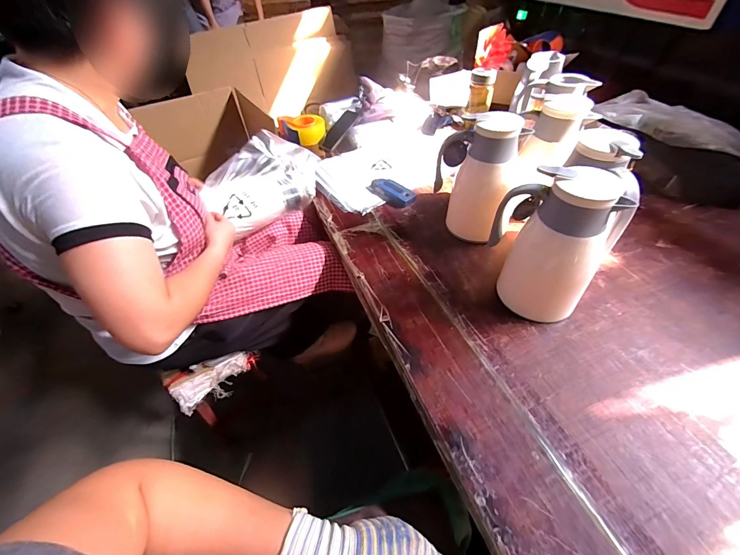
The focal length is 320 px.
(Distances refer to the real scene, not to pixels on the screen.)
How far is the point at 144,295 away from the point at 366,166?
2.296ft

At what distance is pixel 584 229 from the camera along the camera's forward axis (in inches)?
18.19

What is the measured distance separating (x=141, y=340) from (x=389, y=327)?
38.8 centimetres

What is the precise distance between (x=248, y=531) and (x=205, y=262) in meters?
0.45

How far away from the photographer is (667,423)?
0.44 m

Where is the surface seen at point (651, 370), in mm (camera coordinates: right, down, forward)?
(439, 144, 498)

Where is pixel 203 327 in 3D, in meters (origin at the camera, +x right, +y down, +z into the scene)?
(-0.361, 0.109, 0.691)

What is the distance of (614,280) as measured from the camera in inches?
24.62

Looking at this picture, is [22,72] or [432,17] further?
[432,17]

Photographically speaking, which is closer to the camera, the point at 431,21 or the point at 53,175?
the point at 53,175

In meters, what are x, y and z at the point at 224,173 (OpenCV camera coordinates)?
(-0.337, -0.241, 0.737)

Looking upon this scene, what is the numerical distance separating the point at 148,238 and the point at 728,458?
0.86 metres

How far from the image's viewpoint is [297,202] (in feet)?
2.80

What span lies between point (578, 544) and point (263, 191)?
82.4 cm

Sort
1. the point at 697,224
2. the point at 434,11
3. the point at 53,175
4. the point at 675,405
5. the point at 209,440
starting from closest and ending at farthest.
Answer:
the point at 53,175 < the point at 675,405 < the point at 697,224 < the point at 209,440 < the point at 434,11

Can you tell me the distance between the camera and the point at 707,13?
46.27 inches

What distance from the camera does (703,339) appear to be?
1.727 ft

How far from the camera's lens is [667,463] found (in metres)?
0.41

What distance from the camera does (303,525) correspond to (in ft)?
0.93

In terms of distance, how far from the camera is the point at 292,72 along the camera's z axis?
2.08 m

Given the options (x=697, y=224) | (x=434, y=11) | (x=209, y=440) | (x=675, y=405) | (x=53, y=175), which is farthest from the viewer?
(x=434, y=11)

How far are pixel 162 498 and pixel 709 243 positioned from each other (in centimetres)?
100.0

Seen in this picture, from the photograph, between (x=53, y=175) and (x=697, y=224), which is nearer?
(x=53, y=175)
